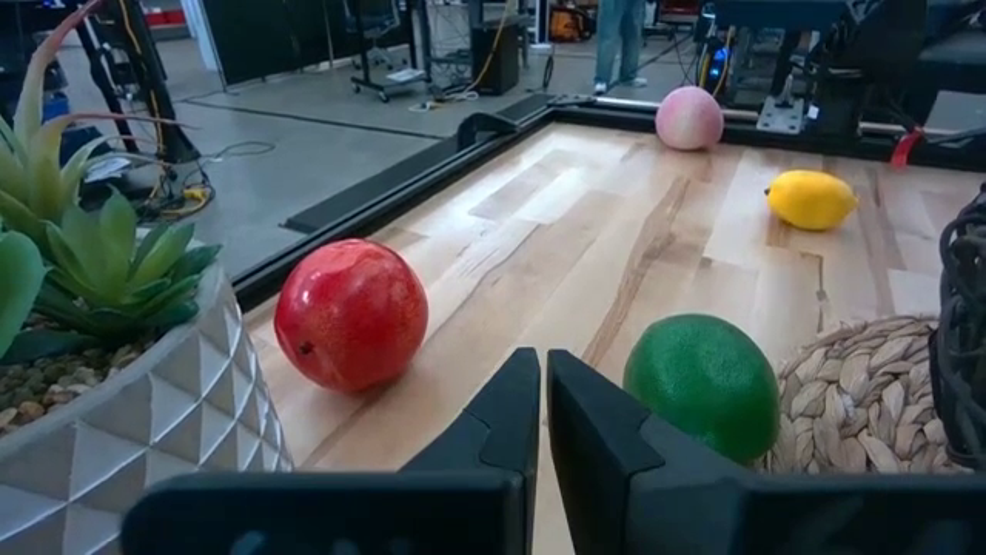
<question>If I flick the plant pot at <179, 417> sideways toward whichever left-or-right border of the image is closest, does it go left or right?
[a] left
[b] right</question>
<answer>a</answer>
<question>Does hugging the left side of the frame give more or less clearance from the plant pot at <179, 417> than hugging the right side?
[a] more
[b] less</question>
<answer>b</answer>
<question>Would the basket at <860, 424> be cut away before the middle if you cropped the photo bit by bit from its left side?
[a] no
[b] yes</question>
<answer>a</answer>
